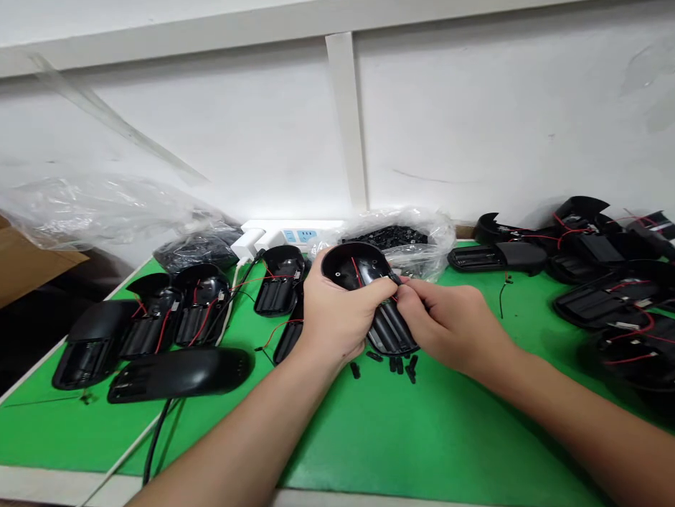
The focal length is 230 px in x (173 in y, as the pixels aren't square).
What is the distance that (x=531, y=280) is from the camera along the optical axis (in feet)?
0.998

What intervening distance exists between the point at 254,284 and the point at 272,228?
129 mm

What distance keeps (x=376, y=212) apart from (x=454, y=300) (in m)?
0.235

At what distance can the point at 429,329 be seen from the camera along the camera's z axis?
6.51 inches

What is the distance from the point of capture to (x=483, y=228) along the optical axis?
12.95 inches

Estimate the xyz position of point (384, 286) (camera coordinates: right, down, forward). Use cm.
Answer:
(3.9, 3.6, 18.6)

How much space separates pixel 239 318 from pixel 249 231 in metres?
0.187

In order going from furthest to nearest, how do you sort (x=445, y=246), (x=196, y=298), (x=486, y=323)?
(x=196, y=298) > (x=445, y=246) > (x=486, y=323)

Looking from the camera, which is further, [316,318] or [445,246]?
[445,246]

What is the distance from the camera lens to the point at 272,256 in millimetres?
364

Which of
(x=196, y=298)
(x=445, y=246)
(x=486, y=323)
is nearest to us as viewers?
(x=486, y=323)

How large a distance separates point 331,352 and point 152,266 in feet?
1.463

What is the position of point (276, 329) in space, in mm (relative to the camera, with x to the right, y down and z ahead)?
(-73, 122, 281)

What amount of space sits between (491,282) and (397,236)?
0.168m

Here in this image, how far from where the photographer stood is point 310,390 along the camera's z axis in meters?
0.179

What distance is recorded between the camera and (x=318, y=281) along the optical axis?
0.212m

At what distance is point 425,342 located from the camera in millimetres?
167

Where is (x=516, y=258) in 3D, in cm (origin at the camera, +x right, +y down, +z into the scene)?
(24.0, 0.8, 28.3)

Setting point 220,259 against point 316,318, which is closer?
point 316,318

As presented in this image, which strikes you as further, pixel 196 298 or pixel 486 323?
pixel 196 298

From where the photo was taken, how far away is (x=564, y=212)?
0.993 feet

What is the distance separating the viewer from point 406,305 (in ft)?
0.590

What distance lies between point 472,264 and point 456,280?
40 millimetres
